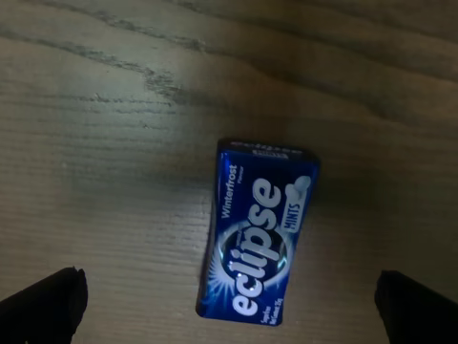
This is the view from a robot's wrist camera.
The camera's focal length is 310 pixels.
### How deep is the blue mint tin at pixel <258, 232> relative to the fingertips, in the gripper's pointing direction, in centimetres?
2.1

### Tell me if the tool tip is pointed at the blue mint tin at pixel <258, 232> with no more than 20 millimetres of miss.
Yes.

